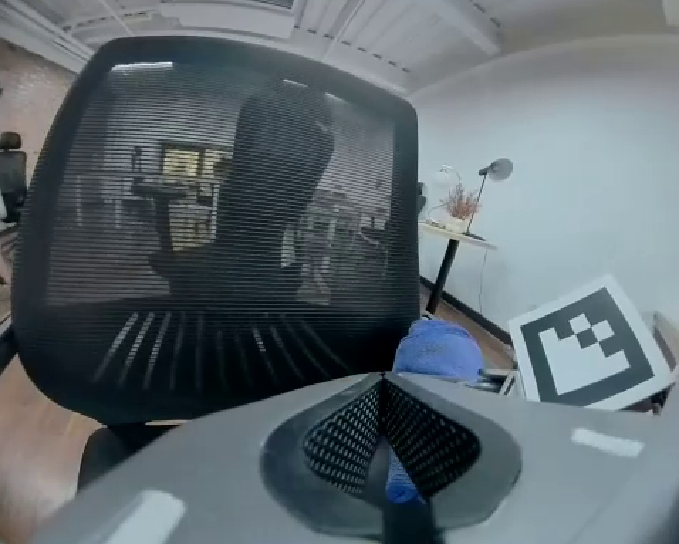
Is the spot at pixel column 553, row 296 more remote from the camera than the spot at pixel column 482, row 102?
Nope.
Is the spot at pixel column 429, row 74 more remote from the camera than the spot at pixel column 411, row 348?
Yep.
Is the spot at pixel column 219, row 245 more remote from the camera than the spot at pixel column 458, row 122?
Nope.
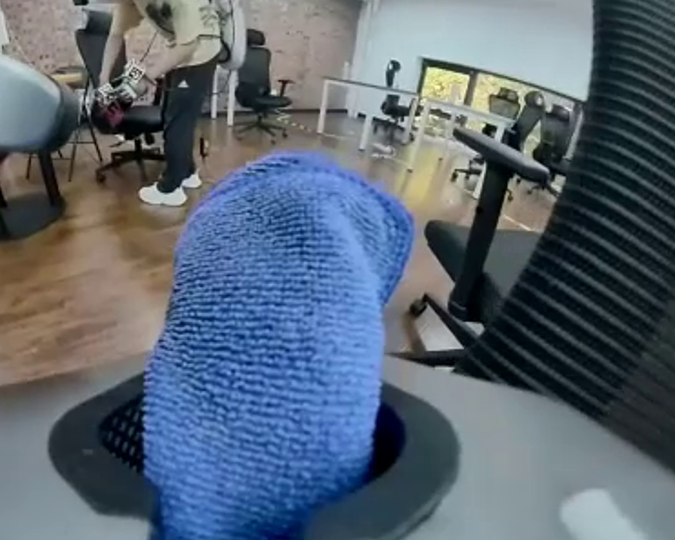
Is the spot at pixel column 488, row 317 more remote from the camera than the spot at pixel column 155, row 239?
Nope.
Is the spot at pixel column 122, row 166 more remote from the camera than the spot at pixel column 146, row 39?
Nope.
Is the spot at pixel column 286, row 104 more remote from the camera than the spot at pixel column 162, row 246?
Yep.
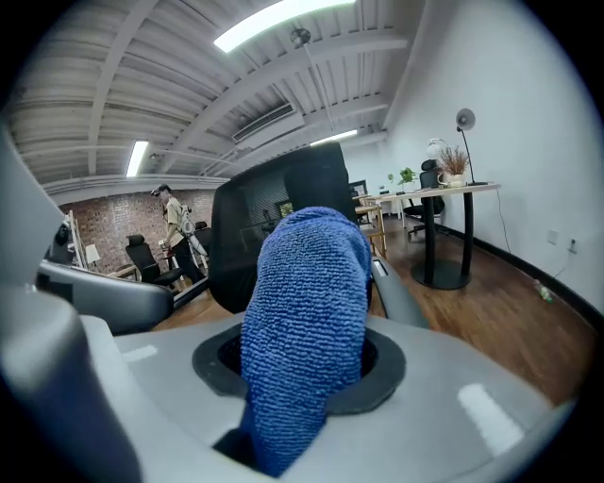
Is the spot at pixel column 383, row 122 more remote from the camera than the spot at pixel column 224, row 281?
Yep.
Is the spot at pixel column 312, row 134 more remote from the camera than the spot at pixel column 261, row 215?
Yep.
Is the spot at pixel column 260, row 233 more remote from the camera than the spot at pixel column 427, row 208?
Nope.
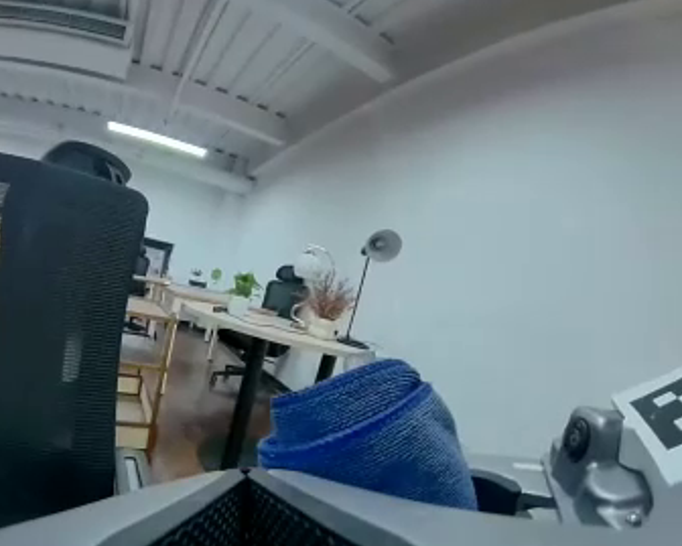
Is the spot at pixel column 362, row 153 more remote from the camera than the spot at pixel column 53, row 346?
Yep.
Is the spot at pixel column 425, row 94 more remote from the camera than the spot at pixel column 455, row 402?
Yep.
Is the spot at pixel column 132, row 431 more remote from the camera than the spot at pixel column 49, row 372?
Yep.
